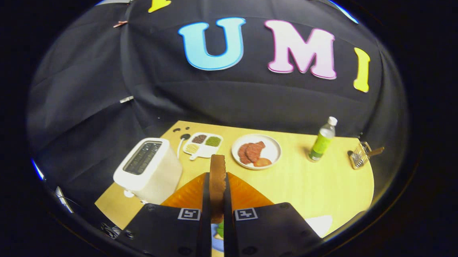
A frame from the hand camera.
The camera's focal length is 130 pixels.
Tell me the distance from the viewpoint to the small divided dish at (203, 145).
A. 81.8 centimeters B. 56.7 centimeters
B
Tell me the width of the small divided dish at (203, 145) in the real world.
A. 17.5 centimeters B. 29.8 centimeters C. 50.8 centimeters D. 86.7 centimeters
A
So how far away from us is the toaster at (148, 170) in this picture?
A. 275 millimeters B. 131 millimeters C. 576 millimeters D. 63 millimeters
A
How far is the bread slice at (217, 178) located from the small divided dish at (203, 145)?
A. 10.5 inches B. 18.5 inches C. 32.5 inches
B
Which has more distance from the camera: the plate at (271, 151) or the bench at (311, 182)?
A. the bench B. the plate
B
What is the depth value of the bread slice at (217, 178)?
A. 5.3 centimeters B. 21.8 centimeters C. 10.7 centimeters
C
